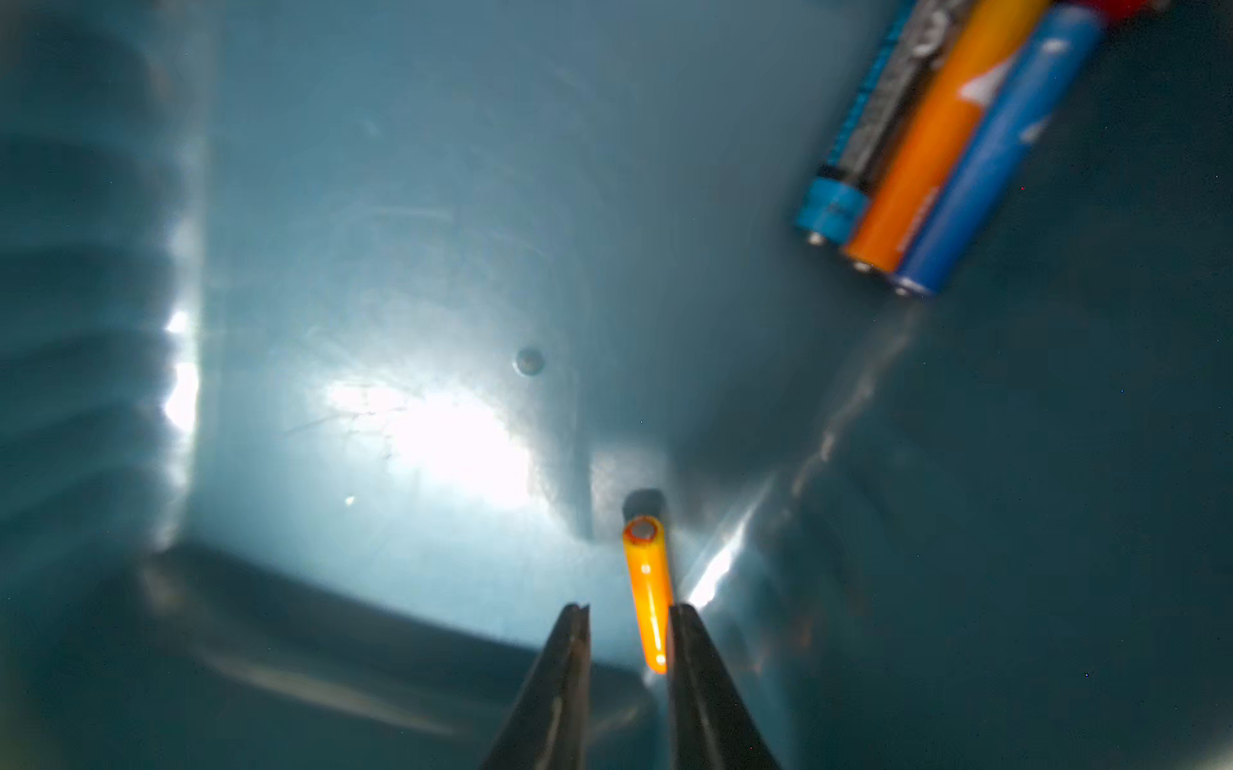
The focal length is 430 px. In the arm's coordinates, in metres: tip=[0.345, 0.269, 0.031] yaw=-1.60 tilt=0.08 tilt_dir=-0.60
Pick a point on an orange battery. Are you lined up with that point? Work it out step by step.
Orange battery: at (645, 580)
Going straight down, the gripper lands at: (615, 558)
Offset right in the picture ≈ 0.007 m
Offset up in the picture ≈ -0.002 m
Picture right, in the arm's axes = (cos(yaw), sin(yaw)) = (cos(-1.60), sin(-1.60)) = (-0.029, -1.000)
Picture up, in the arm's axes = (-sin(yaw), cos(yaw)) = (1.000, -0.029)
Move = offset right * picture right + offset up * picture up = 0.007 * (-0.029, -1.000) + (-0.002) * (1.000, -0.029) = (-0.002, -0.007) m
Goal = tip + move = (0.345, 0.269) + (-0.002, -0.007) = (0.343, 0.262) m
Length of the move = sqrt((-0.002)^2 + (-0.007)^2) = 0.007 m
Lined up (within 0.02 m)? 0.007 < 0.02, so yes
